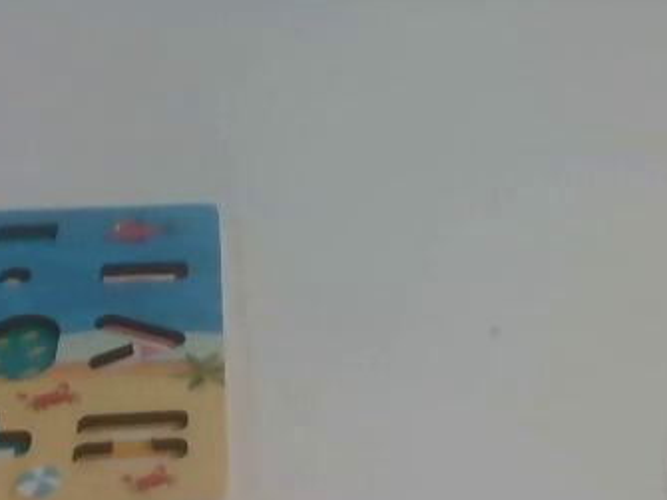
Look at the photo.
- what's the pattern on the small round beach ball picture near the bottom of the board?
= blue and white segments
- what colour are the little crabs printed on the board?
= the little crabs are red.
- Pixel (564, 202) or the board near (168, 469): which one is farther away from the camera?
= pixel (564, 202)
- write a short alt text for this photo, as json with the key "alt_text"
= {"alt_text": "a beach-themed board with cut-out slots at the lower left of a plain pale surface"}
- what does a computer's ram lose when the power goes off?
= the data stored in it
